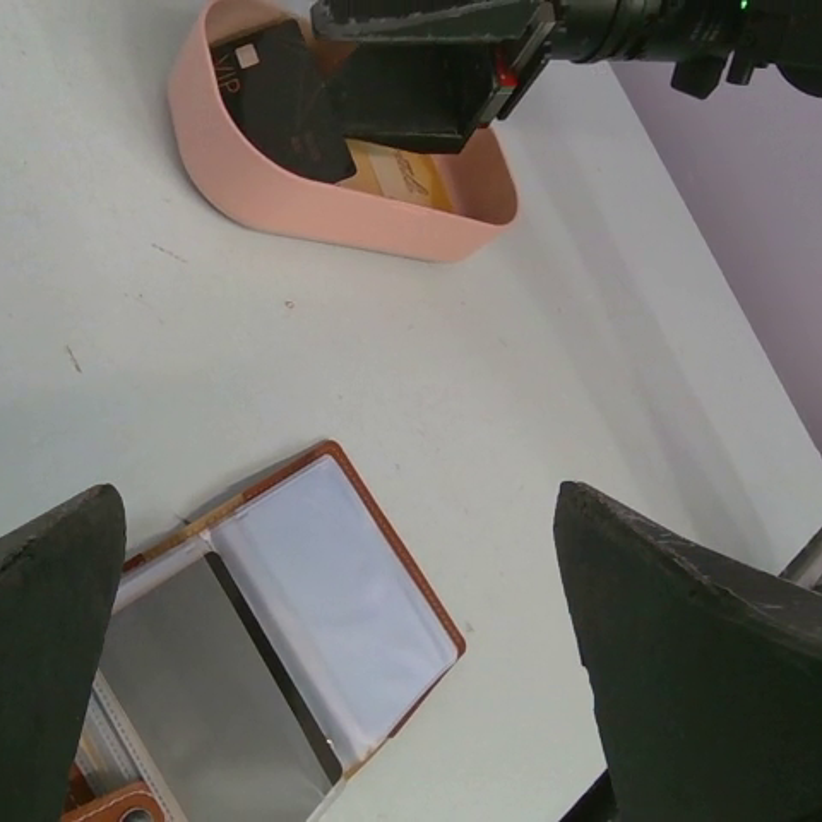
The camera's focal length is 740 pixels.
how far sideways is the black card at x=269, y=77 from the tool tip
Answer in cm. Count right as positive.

-3.1

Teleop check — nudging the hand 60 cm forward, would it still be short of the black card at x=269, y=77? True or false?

false

